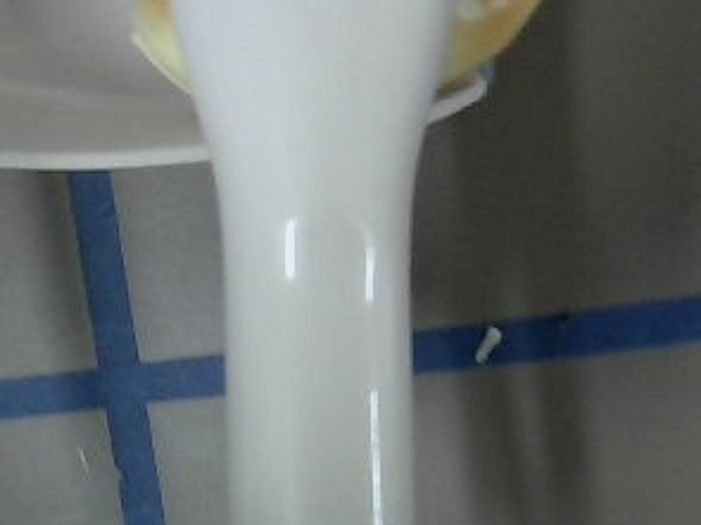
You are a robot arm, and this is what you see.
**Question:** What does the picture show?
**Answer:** A close view of a smooth white object in front of a grey surface marked with blue tape, with a white rim and something yellowish near the top.

**Question:** Determine the distance from the spot at pixel (671, 326) to the spot at pixel (39, 58). Give it in mm. Reply in plain English.
**Answer:** Around 145 mm, point to point.

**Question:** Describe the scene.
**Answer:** A glossy white object, narrower toward the bottom, fills the middle of the view. Behind it are a white curved rim and something yellowish. The grey surface below has crossing strips of blue tape and a small whitish bit lying on one of them.

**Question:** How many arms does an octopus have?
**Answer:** An octopus has eight arms.

**Question:** am i right that the spot at pixel (120, 172) is further from camera than the spot at pixel (262, 483)
(yes/no)
**Answer:** Yes

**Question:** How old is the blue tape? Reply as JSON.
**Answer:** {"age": null, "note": "can't tell from the photo"}

**Question:** hey which is further back, the spot at pixel (671, 326) or the spot at pixel (398, 1)
Reply in plain English.
**Answer:** The spot at pixel (671, 326) is more distant.

**Question:** Distance between the spot at pixel (27, 272) and the point @ (300, 333) please
Give it in mm. Reply in plain English.
**Answer:** It comes to 130 mm.

